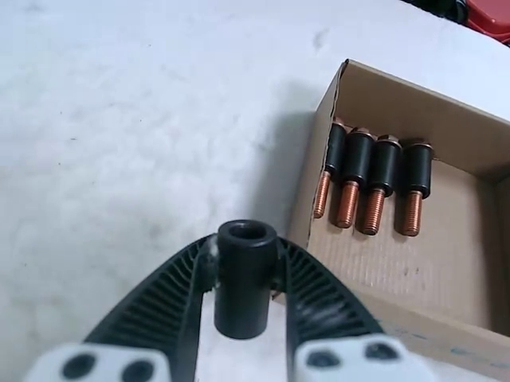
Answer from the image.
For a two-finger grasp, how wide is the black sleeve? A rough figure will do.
2 cm.
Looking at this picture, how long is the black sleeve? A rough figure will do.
4 cm.
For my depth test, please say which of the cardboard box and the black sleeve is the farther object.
The cardboard box.
